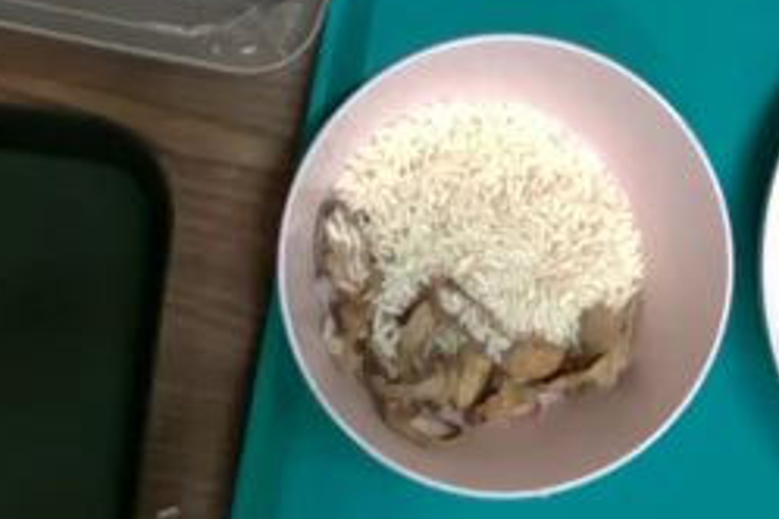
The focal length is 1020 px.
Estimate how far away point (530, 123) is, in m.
0.297
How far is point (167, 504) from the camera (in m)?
0.300
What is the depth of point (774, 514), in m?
0.319
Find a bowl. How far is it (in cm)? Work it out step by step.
Position in the image: (552, 451)
Opposite edges: (505, 35), (505, 495)
Size in the image = 495 − 35 = 460 px
True size ≈ 12.1 cm
Depth = focal length × true size / size in the image = 1020 × 12.1 / 460 = 26.8 cm
